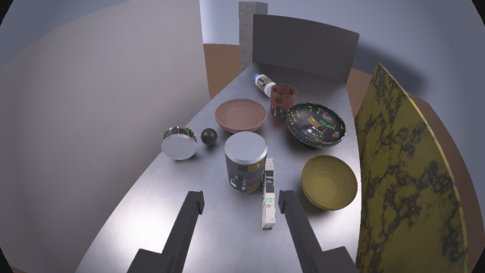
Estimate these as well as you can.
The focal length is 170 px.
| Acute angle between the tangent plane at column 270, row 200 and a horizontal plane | 0° |
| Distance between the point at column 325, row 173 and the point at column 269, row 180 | 15.4 centimetres |
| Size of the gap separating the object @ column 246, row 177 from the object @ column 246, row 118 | 7.5 centimetres |
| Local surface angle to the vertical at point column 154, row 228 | 90° |
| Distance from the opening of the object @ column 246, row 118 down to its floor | 3.6 centimetres |
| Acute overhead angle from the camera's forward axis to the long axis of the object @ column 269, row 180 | 4° |
